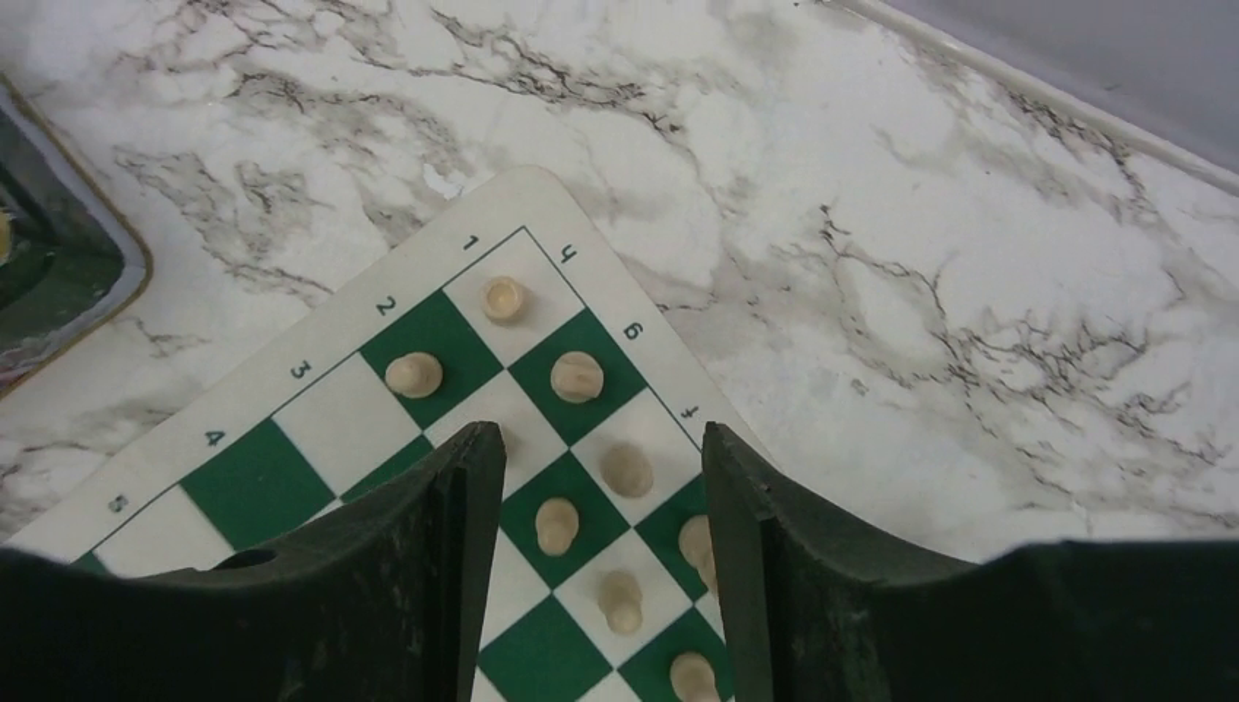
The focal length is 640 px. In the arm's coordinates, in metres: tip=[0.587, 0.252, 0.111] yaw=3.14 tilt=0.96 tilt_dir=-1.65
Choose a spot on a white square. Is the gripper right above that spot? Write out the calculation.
White square: at (347, 423)
Spot straight below the gripper: (584, 426)
Offset right in the picture ≈ -0.084 m
Offset up in the picture ≈ 0.002 m
Picture right, in the arm's axes = (cos(yaw), sin(yaw)) = (cos(3.14), sin(3.14)) = (-1.000, 0.002)
Picture up, in the arm's axes = (-sin(yaw), cos(yaw)) = (-0.002, -1.000)
Move = offset right · picture right + offset up · picture up = -0.084 · (-1.000, 0.002) + 0.002 · (-0.002, -1.000) = (0.084, -0.002) m
Target = tip + move = (0.587, 0.252) + (0.084, -0.002) = (0.671, 0.250) m
Distance to move = √(0.084² + (-0.002)²) = 0.084 m
Lined up (within 0.02 m)? 0.084 ≥ 0.02, so no
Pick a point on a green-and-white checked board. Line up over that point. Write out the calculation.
Green-and-white checked board: at (298, 432)
Spot straight below the gripper: (584, 426)
Offset right in the picture ≈ -0.100 m
Offset up in the picture ≈ -0.001 m
Picture right, in the arm's axes = (cos(yaw), sin(yaw)) = (cos(3.14), sin(3.14)) = (-1.000, 0.002)
Picture up, in the arm's axes = (-sin(yaw), cos(yaw)) = (-0.002, -1.000)
Move = offset right · picture right + offset up · picture up = -0.100 · (-1.000, 0.002) + (-0.001) · (-0.002, -1.000) = (0.100, 0.001) m
Target = tip + move = (0.587, 0.252) + (0.100, 0.001) = (0.687, 0.253) m
Distance to move = √(0.100² + 0.001²) = 0.100 m
Lined up before moving (within 0.02 m)? 0.100 ≥ 0.02, so no
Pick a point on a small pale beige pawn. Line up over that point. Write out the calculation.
Small pale beige pawn: at (415, 372)
Spot straight below the gripper: (584, 426)
Offset right in the picture ≈ -0.057 m
Offset up in the picture ≈ 0.019 m
Picture right, in the arm's axes = (cos(yaw), sin(yaw)) = (cos(3.14), sin(3.14)) = (-1.000, 0.002)
Picture up, in the arm's axes = (-sin(yaw), cos(yaw)) = (-0.002, -1.000)
Move = offset right · picture right + offset up · picture up = -0.057 · (-1.000, 0.002) + 0.019 · (-0.002, -1.000) = (0.057, -0.019) m
Target = tip + move = (0.587, 0.252) + (0.057, -0.019) = (0.644, 0.233) m
Distance to move = √(0.057² + (-0.019)²) = 0.060 m
Lined up before moving (within 0.02 m)? 0.060 ≥ 0.02, so no
